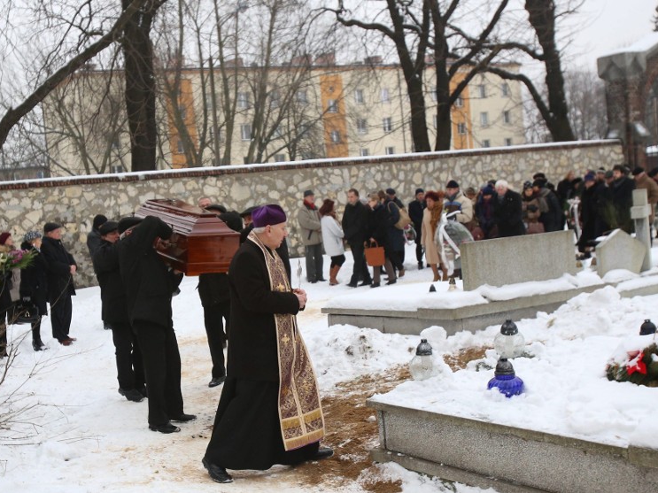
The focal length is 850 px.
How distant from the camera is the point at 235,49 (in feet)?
89.1

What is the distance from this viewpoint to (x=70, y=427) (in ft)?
23.5

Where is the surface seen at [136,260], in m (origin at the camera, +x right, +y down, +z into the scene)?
(-1.56, 0.12, 6.92)

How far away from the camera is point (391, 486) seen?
5.26 metres

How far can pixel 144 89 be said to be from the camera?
17.7 m

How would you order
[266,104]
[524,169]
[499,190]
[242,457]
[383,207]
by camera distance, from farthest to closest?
[266,104], [524,169], [383,207], [499,190], [242,457]

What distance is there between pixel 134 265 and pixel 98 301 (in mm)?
7794

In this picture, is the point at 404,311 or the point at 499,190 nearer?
the point at 404,311

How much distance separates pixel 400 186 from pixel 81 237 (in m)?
7.04

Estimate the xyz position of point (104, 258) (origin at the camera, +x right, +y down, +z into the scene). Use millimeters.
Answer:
(-2084, 107, 7886)

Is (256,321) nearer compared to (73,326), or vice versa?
(256,321)

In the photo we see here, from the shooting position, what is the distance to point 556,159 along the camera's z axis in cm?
2178

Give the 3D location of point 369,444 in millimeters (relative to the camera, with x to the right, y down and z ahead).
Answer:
(288, 1402, 6016)

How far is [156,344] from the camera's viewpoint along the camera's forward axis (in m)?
6.86

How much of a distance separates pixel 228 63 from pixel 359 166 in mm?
12258

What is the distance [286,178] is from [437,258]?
17.0ft

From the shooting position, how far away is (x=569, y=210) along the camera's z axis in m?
18.0

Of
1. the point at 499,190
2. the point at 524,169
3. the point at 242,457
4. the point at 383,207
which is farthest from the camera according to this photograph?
the point at 524,169

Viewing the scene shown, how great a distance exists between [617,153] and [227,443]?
19857mm

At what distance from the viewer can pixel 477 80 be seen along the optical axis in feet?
190

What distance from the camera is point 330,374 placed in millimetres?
8133

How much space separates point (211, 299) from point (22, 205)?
823cm
